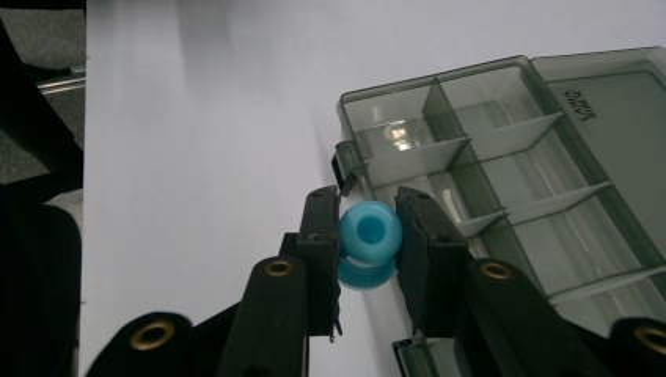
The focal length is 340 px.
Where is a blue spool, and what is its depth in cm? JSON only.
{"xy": [371, 226], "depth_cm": 9.6}
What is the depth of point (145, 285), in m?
0.209
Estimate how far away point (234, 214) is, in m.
0.227
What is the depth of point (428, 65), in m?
0.279
